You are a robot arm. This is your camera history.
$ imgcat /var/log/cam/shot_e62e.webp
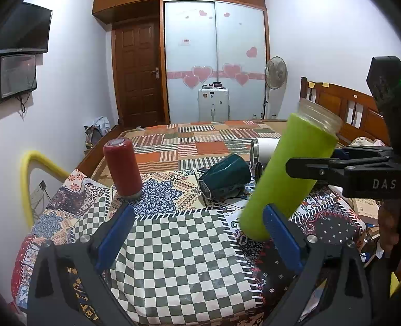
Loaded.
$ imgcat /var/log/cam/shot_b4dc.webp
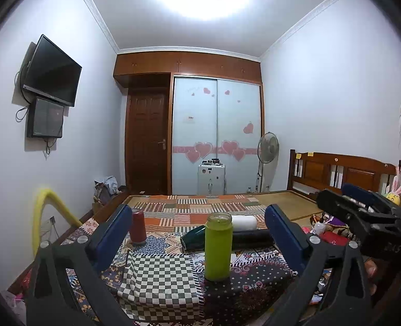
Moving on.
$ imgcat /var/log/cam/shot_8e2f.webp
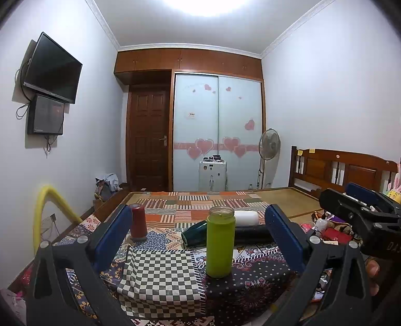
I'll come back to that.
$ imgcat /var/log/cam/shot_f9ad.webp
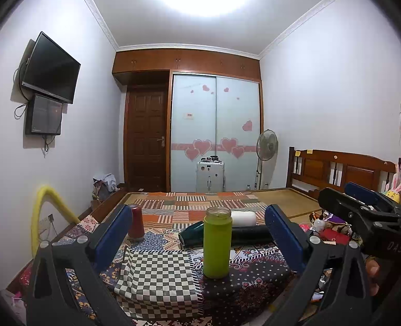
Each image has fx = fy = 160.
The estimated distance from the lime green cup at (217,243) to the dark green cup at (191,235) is 17 cm.
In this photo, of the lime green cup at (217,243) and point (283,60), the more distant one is point (283,60).
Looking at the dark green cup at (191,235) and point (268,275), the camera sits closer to point (268,275).
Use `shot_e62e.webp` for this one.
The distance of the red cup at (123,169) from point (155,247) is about 15 cm.
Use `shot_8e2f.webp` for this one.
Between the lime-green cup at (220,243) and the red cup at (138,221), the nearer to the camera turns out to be the lime-green cup.
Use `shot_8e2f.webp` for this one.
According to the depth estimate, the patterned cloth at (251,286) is 28 cm from the camera.
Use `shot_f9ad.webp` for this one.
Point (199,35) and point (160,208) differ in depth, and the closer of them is point (160,208).
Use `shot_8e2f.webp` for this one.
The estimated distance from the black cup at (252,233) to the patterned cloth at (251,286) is 19 cm.
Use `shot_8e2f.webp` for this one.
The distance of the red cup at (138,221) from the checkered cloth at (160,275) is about 20 cm.
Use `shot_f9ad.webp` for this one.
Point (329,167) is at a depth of 118 cm.
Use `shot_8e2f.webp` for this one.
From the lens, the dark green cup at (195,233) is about 46 cm away.
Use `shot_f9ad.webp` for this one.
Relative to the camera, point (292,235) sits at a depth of 7 cm.
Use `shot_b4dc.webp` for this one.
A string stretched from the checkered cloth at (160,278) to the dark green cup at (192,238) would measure 17 cm.
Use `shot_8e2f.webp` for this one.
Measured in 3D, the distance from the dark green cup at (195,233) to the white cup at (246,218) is 19 cm.
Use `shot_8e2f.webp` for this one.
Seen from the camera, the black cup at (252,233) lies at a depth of 45 cm.
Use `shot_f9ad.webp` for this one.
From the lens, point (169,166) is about 240 cm away.
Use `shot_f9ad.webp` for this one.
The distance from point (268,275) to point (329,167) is 141 cm.
